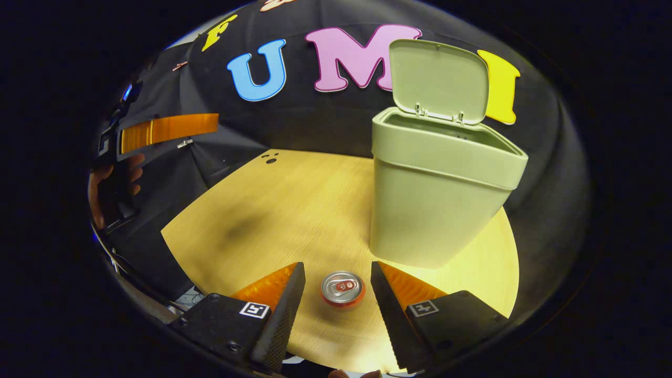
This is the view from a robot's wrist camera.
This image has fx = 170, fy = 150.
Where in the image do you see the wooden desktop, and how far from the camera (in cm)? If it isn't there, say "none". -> (272, 210), 45.6 centimetres
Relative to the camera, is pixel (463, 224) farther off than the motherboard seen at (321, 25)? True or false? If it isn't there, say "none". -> none
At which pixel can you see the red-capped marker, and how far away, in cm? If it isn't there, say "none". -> none
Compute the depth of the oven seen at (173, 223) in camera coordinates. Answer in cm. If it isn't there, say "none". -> none
